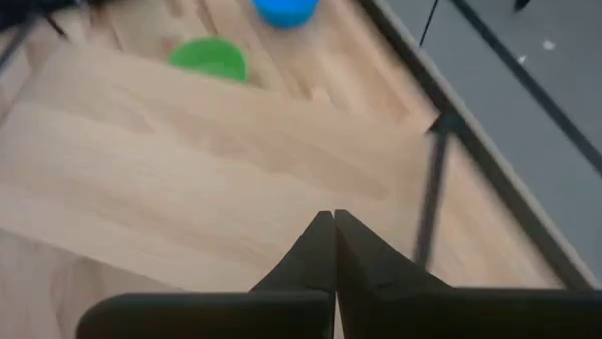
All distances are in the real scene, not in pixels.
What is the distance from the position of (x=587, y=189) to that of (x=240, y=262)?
1620 mm

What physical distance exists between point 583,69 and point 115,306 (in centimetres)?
207.4

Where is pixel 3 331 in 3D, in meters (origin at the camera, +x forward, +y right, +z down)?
(0.382, -0.351, 0.191)

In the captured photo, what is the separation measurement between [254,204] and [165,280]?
0.313 ft

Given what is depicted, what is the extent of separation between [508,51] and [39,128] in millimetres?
1850

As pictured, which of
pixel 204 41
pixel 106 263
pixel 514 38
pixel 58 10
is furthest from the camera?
pixel 514 38

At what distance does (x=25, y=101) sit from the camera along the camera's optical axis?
31.9 centimetres

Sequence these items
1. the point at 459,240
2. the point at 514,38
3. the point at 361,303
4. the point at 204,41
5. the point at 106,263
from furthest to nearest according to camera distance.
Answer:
the point at 514,38 → the point at 204,41 → the point at 459,240 → the point at 106,263 → the point at 361,303

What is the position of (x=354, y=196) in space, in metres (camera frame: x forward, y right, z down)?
(0.293, 0.048, 0.024)

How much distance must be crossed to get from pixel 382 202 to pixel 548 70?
1.73 meters

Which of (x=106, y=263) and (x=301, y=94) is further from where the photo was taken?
(x=301, y=94)

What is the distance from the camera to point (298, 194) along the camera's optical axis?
294 mm

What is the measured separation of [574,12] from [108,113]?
2.19 metres

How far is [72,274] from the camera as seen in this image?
40.4cm

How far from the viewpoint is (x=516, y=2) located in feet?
5.44

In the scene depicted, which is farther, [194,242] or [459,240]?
[459,240]

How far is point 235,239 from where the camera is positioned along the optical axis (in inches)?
10.91

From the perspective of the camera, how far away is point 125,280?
0.40 m

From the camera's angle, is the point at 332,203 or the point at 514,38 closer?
the point at 332,203

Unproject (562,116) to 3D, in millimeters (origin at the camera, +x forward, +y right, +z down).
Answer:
(1438, 1172, -236)

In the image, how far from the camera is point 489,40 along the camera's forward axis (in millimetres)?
1582

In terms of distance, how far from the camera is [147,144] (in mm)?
307

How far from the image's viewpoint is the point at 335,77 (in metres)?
0.50
